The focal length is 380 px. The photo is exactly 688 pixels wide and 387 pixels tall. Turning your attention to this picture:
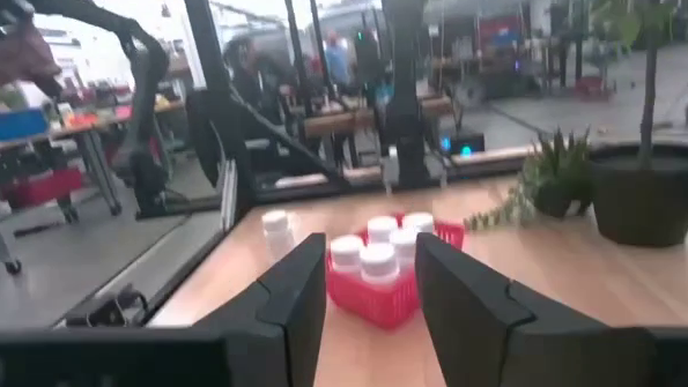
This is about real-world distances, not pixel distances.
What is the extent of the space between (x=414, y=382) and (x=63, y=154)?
13.398 feet

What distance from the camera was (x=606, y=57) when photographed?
3.971 meters

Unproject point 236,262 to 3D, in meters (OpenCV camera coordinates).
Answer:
(-0.166, 0.107, 0.576)

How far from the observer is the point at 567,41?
12.908 feet

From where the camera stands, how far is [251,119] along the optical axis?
2.531 ft

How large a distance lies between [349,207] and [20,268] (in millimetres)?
3153

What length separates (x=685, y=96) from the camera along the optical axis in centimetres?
350.3

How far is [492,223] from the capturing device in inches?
21.67

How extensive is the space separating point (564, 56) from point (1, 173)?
540.6 cm

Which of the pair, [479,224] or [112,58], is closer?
[479,224]

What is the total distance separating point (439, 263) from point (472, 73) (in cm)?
437.1

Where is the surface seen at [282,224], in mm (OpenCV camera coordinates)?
(-86, 44, 526)

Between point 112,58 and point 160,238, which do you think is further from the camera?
point 112,58

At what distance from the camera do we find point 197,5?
69.3 centimetres

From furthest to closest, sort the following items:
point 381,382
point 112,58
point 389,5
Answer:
point 112,58 > point 389,5 > point 381,382

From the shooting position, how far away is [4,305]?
2.174m

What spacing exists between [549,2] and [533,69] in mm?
656

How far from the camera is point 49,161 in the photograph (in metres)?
3.273

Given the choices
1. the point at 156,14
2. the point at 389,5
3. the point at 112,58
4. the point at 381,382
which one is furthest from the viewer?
the point at 112,58

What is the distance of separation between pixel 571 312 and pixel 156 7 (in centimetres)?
424.1

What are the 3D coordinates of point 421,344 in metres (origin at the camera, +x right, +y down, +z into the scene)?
(0.071, 0.139, 0.346)

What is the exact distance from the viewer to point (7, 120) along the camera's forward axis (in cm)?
294.6
